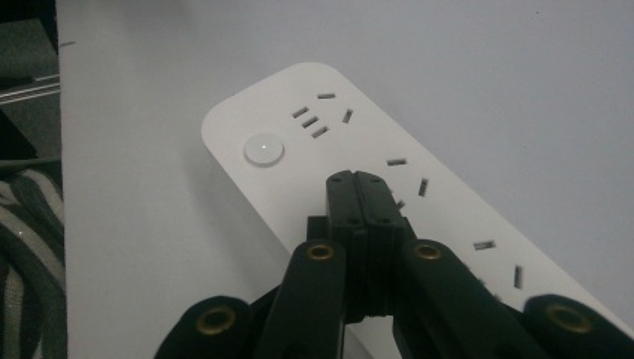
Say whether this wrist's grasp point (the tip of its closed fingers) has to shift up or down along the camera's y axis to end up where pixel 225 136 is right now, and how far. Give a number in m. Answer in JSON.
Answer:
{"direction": "up", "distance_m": 0.023}

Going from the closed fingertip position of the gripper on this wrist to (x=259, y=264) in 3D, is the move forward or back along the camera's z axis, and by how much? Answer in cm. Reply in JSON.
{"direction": "forward", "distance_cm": 2.3}

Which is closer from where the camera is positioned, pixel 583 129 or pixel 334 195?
pixel 334 195

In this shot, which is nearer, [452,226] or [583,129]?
[452,226]

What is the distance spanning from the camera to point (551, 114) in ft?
0.611

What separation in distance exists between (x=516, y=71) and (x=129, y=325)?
0.805 feet

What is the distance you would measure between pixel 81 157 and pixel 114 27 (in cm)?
9.8

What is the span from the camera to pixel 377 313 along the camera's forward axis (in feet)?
0.245

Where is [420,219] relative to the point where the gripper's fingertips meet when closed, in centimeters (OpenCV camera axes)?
(2.8, 0.8, 0.3)

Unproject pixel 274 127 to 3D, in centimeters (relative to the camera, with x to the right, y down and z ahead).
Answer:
(-1.7, -2.1, 13.2)

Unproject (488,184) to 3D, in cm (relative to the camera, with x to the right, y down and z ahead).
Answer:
(8.5, 0.3, 16.1)

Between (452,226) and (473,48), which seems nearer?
(452,226)

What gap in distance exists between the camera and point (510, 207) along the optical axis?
0.155 meters

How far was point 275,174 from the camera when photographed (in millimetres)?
122

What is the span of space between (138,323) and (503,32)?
0.882 feet

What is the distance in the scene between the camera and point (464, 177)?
162 mm

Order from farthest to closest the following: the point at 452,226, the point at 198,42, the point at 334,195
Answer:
1. the point at 198,42
2. the point at 452,226
3. the point at 334,195

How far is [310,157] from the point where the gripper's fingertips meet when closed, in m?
0.023

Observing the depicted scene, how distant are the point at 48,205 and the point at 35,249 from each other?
4.4cm

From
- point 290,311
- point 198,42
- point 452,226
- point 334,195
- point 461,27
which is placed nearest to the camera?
point 290,311

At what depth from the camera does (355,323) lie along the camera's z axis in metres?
0.082

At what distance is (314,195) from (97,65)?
6.33 inches

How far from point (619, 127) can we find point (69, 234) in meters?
0.287

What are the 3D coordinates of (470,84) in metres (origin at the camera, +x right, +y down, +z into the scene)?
(0.092, -0.057, 0.194)

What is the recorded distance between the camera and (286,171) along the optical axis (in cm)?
12.2

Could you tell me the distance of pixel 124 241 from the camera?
0.138 metres

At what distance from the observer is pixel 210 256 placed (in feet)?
0.447
